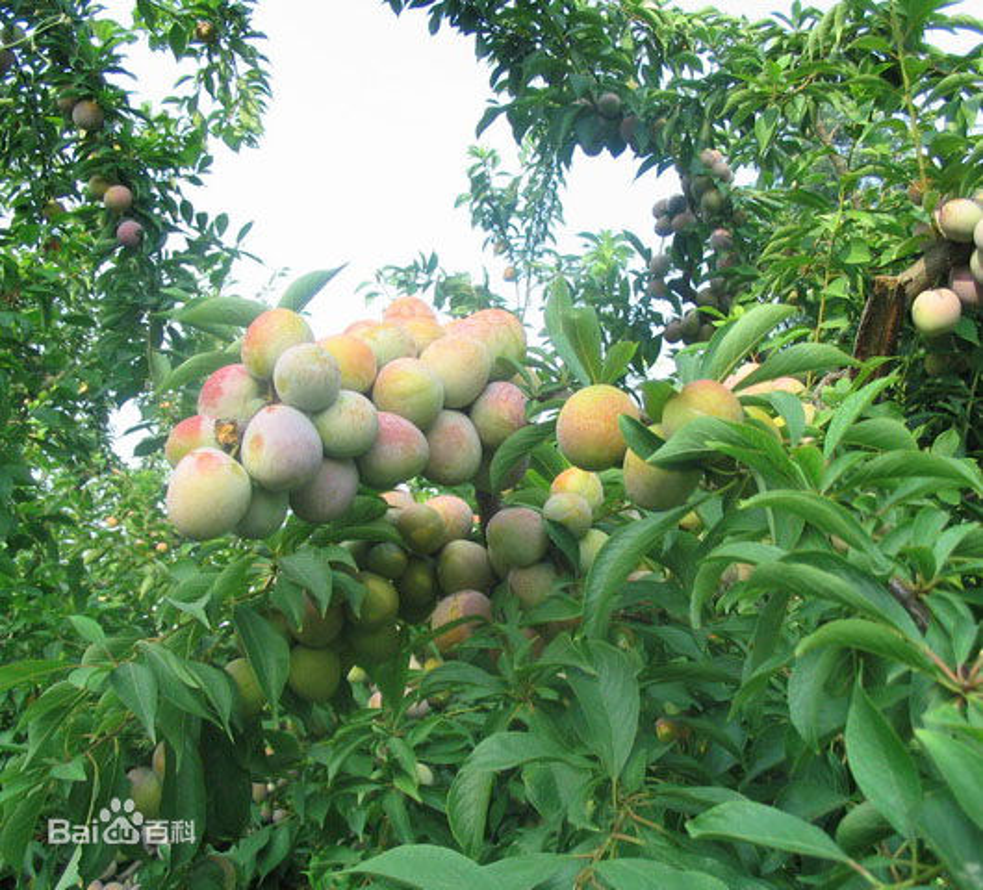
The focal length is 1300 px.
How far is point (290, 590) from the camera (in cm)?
79.6
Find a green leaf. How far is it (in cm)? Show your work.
Position in the image: (765, 829)
Edge pixels: (690, 820), (848, 857)
Size in the image = √((848 - 690)² + (857 - 820)²) = 162 px
Real size ≈ 6.8 cm
Depth = focal length × real size / size in the image = 1300 × 6.8 / 162 = 54.6 cm
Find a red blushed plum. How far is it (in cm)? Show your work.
Position in the image: (280, 447)
Edge pixels: (273, 405), (288, 490)
Size in the image = √((288 - 273)² + (490 - 405)²) = 86 px
Real size ≈ 5.0 cm
Depth = focal length × real size / size in the image = 1300 × 5.0 / 86 = 75.6 cm
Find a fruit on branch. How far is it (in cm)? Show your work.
Position in the image: (594, 427)
Edge pixels: (579, 466), (609, 386)
Size in the image = √((609 - 579)² + (466 - 386)²) = 85 px
Real size ≈ 4.9 cm
Depth = focal length × real size / size in the image = 1300 × 4.9 / 85 = 74.9 cm
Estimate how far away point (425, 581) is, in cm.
91.0
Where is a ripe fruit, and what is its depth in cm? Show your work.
Position in the image: (206, 494)
Edge pixels: (190, 536), (223, 451)
Size in the image = √((223 - 190)² + (536 - 451)²) = 91 px
Real size ≈ 5.2 cm
Depth = focal length × real size / size in the image = 1300 × 5.2 / 91 = 74.3 cm
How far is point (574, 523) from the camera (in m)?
0.875
